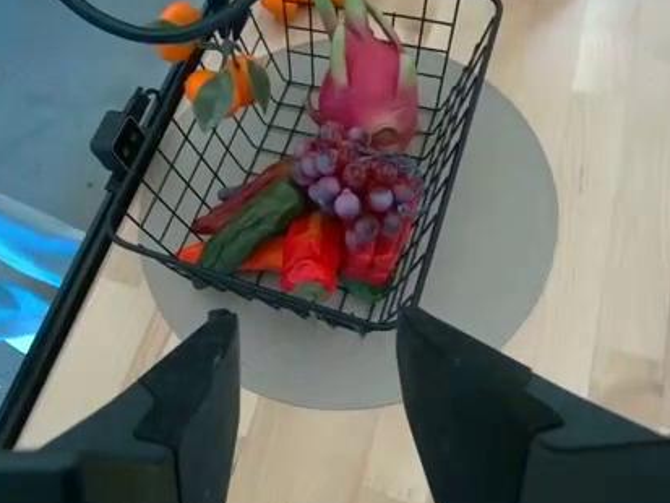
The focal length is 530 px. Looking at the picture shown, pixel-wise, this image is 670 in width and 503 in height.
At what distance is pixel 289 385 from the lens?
0.425 m

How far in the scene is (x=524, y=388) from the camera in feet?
0.245

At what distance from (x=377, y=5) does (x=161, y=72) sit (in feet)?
4.023

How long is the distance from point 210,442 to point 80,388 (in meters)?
0.426

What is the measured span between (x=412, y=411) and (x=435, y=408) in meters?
0.011

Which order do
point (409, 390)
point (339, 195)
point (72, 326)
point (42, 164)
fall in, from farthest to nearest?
point (42, 164)
point (72, 326)
point (339, 195)
point (409, 390)

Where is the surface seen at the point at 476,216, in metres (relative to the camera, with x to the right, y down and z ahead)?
(0.121, -0.031, 0.478)

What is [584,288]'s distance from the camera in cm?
44.8

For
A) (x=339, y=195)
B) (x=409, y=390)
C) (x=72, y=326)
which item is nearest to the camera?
(x=409, y=390)

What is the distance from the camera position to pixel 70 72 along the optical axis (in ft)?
5.407

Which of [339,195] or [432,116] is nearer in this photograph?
[339,195]

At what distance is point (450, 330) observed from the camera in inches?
3.80

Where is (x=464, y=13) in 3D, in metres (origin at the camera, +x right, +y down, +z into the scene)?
(0.135, -0.252, 0.573)

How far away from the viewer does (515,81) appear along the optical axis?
0.534 m

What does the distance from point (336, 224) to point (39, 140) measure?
4.946 ft

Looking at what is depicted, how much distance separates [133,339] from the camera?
1.472ft

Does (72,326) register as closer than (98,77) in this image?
Yes

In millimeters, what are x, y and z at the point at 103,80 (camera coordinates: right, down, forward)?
(-755, -559, 1619)

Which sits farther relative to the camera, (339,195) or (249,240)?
(249,240)

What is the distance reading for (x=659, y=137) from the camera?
49.9cm

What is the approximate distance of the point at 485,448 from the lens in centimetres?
7.4

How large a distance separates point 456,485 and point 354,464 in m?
0.342

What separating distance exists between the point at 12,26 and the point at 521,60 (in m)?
1.930
